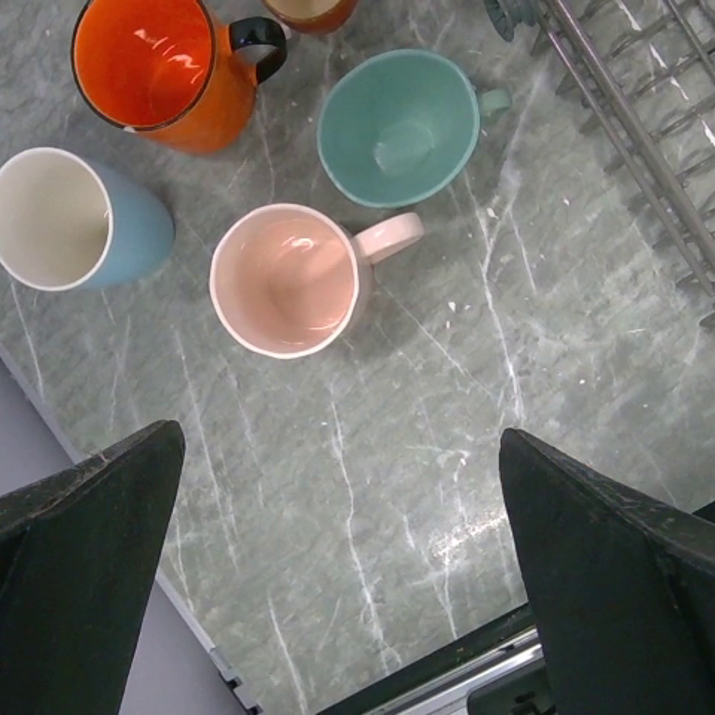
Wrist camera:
Input: Which half of the photo would a careless crop have to discard to lose the part of the dish rack at (700,90), left or right?
Output: right
Input: Which thirds line could the light blue mug at (69,224) reach without crossing the centre of the frame: left or right?
Output: left
Input: Turn the image upside down: which of the pink mug at (291,279) or the mint green mug at (399,122) would now appear higher?
Output: the pink mug
Input: To move the dish rack at (700,90) toward the middle of the image, do I slide it left or right?
Output: left
Input: If a level laser beam moves downward across the image from its top, which of the mint green mug at (399,122) or the pink mug at (291,279) does it cross first?
Output: the mint green mug
